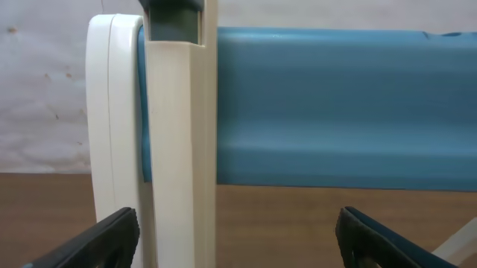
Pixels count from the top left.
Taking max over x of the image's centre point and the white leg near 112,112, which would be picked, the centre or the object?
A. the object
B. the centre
B. the centre
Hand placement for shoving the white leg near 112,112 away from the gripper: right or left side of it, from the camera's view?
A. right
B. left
A. right
